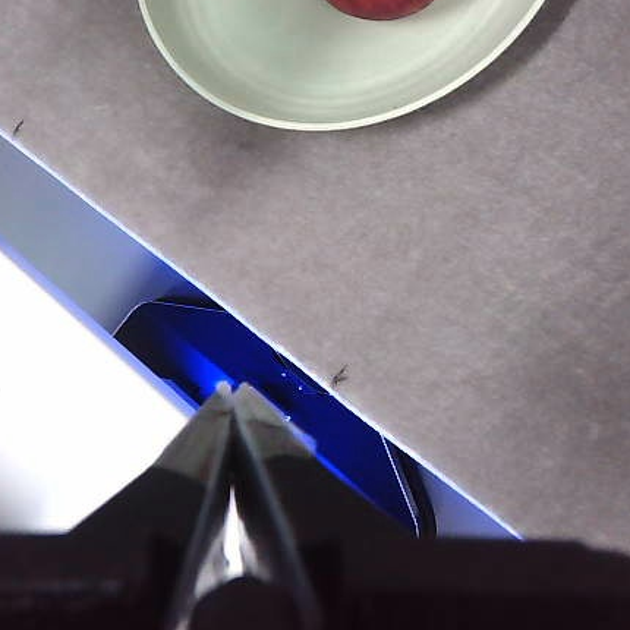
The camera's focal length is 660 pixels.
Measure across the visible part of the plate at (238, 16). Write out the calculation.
True size ≈ 16.9 cm
Edge pixels: (148, 30), (522, 30)
Size in the image = 522 - 148 = 374 px
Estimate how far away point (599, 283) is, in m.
0.27
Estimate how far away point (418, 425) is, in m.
0.28
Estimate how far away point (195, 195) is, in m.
0.33
